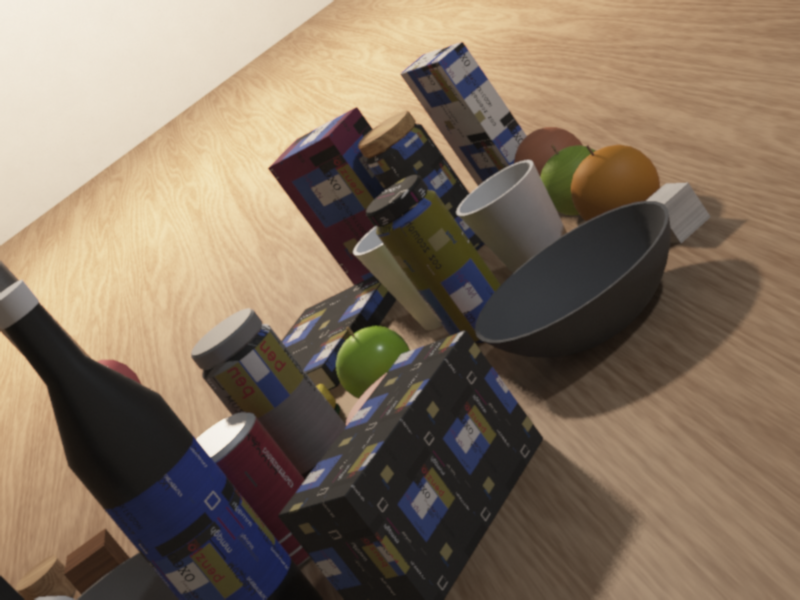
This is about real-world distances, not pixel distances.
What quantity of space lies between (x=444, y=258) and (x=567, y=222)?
0.207m

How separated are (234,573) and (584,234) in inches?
16.41

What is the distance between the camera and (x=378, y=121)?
2.506m

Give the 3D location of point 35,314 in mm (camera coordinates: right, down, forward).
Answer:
(-233, 9, 1010)

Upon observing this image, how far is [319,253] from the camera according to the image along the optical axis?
78.25 inches

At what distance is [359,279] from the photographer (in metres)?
1.664

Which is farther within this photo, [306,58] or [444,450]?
[306,58]

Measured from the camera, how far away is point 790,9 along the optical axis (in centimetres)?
161.2

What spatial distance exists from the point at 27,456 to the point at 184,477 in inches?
42.06

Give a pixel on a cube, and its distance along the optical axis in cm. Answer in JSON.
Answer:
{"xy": [93, 560], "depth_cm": 136.2}

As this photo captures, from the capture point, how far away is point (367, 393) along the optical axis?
49.25 inches

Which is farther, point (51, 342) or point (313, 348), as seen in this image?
point (313, 348)

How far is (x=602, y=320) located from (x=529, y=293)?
0.470 feet

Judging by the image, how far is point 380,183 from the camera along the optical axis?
5.164 ft

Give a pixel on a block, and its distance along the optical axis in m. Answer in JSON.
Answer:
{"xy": [681, 209], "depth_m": 1.248}

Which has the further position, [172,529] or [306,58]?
[306,58]

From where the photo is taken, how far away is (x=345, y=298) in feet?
5.336

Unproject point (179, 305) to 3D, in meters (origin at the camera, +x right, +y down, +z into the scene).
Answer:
(-0.314, 0.008, 2.251)

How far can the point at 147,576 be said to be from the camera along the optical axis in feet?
4.163
